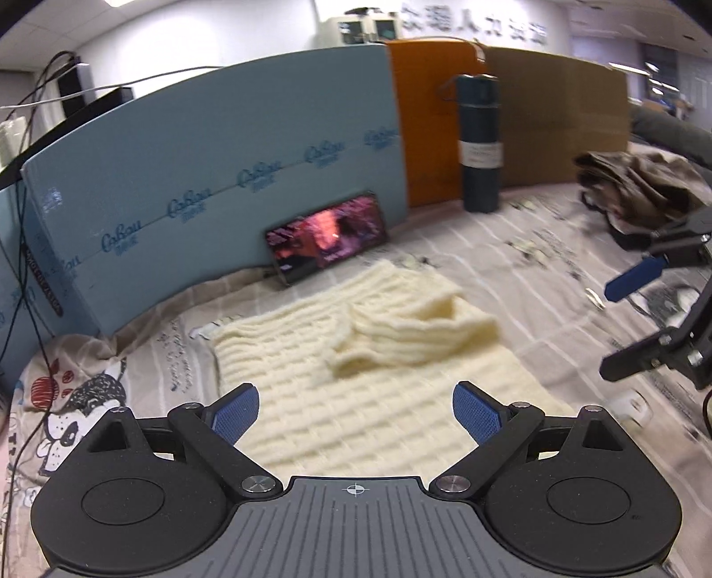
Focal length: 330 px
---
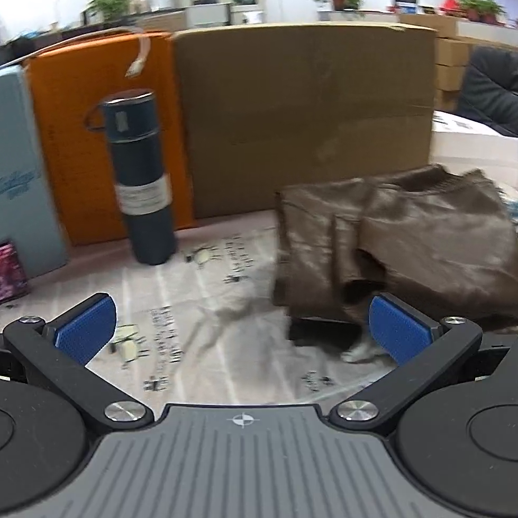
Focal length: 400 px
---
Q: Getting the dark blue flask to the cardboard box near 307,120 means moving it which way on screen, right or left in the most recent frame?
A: Right.
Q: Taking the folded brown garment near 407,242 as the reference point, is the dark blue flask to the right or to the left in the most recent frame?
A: Left.
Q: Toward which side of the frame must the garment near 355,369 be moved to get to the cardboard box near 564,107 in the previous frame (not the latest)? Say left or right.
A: Right.
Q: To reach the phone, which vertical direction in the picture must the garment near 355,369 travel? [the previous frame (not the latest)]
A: Up.
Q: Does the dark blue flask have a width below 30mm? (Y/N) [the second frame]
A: N.
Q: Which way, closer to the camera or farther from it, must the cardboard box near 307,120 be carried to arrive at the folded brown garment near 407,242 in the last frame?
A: Closer.
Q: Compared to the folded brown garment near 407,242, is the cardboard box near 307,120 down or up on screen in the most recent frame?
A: Up.
